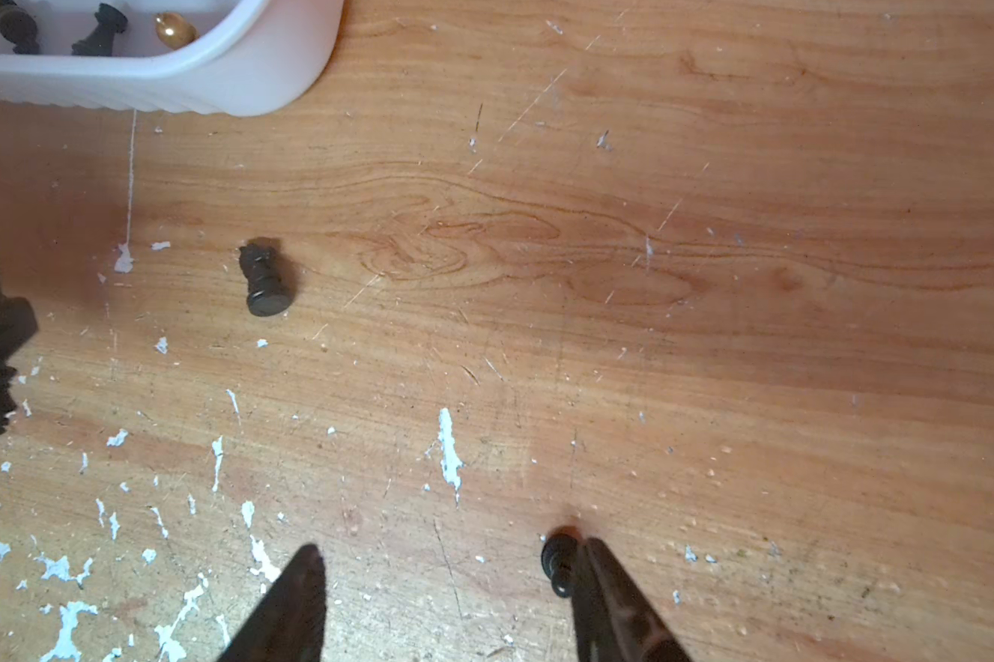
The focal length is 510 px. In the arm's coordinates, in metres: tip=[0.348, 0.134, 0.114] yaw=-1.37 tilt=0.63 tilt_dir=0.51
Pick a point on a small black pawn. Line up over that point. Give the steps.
Small black pawn: at (102, 36)
Going straight down, the gripper lands at: (513, 463)
Error right in the image ≈ -0.192 m
Error up in the image ≈ 0.178 m
Image right, in the arm's axes = (cos(yaw), sin(yaw)) = (cos(-1.37), sin(-1.37)) = (0.199, -0.980)
Image up, in the arm's axes = (-sin(yaw), cos(yaw)) = (0.980, 0.199)
Move = error right · image right + error up · image up = -0.192 · (0.199, -0.980) + 0.178 · (0.980, 0.199) = (0.136, 0.224) m
New position = tip + move = (0.348, 0.134) + (0.136, 0.224) = (0.484, 0.358) m
Length of the move = √(0.136² + 0.224²) = 0.262 m
Lined up already (within 0.02 m)? 0.262 ≥ 0.02, so no
